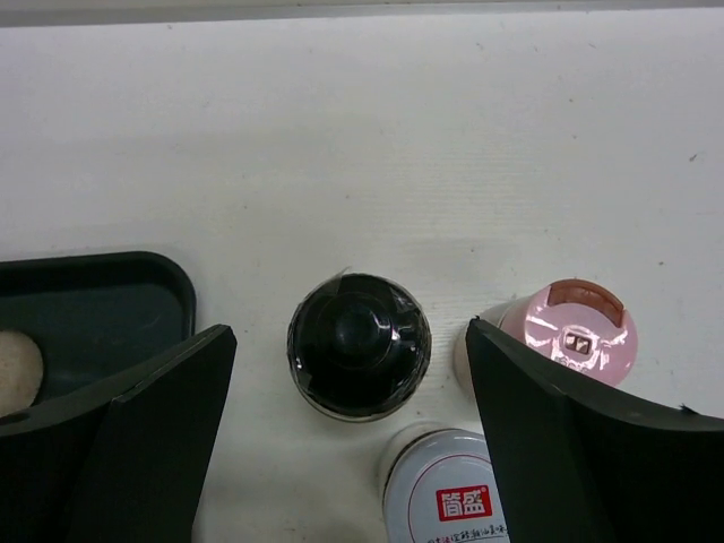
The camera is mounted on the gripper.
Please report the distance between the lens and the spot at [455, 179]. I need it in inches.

12.5in

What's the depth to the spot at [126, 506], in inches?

3.2in

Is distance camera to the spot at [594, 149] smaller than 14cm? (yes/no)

no

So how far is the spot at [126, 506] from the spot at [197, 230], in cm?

24.5cm

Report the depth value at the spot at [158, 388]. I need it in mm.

96mm

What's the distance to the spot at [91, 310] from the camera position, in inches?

11.3in

